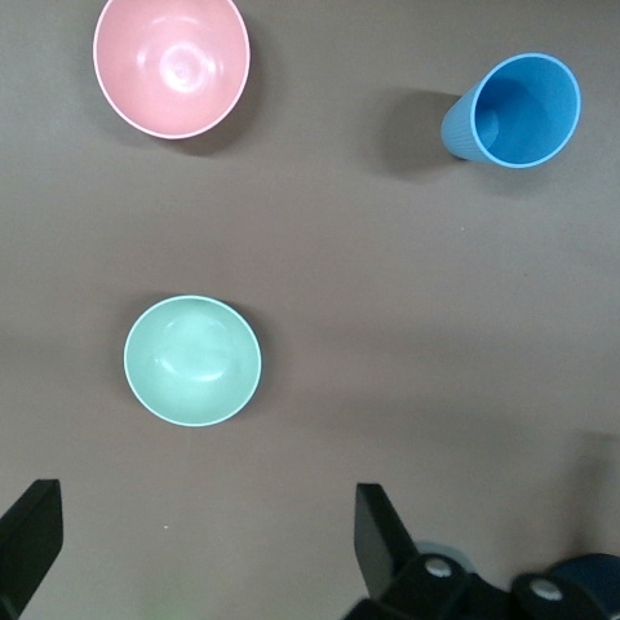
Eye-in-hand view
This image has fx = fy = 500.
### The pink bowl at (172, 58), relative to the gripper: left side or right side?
Left, I think.

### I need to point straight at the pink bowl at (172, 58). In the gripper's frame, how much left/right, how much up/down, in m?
It's 0.055 m left and 0.261 m up.

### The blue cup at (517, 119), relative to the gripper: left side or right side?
Right, I think.

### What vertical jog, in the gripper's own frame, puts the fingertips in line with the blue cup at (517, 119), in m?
Move 0.200 m up.

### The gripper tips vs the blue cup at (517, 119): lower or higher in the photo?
In the photo, the gripper tips appear lower than the blue cup at (517, 119).

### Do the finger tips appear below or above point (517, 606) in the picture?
The finger tips appear above point (517, 606) in the picture.

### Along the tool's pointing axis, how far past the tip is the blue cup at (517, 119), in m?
Approx. 0.307 m.

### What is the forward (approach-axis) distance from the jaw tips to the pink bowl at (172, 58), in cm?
33.6 cm.

